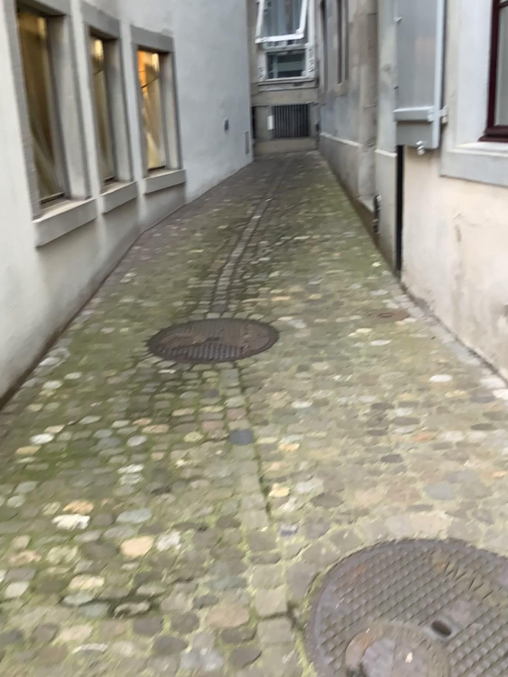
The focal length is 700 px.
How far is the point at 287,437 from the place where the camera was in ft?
9.41

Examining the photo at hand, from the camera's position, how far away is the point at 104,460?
2.79 meters

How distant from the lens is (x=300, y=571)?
2147mm

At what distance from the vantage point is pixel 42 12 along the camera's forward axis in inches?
155

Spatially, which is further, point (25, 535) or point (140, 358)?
point (140, 358)

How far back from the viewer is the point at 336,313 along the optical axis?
4185mm

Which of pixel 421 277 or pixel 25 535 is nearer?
pixel 25 535

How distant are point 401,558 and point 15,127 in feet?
8.76

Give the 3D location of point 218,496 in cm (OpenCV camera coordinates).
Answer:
(-13, 57, 252)

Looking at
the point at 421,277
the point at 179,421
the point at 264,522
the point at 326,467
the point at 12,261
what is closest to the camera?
the point at 264,522

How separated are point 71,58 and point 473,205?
2.73 metres

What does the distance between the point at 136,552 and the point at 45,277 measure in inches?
81.5

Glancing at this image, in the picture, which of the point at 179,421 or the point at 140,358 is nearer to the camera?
the point at 179,421

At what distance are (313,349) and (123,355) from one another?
1.02 m

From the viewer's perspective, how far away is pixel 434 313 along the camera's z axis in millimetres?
4040

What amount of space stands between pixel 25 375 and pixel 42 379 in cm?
8

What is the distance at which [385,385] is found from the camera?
325cm

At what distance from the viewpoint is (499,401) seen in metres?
3.05

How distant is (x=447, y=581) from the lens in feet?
6.80

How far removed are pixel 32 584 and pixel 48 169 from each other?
101 inches

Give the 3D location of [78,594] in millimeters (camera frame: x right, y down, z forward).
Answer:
(-532, 775, 2103)

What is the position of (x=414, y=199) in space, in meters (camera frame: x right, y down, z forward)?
(0.97, -0.84, 4.23)

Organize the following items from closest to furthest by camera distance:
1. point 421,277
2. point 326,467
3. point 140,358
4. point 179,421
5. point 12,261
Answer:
point 326,467 < point 179,421 < point 12,261 < point 140,358 < point 421,277
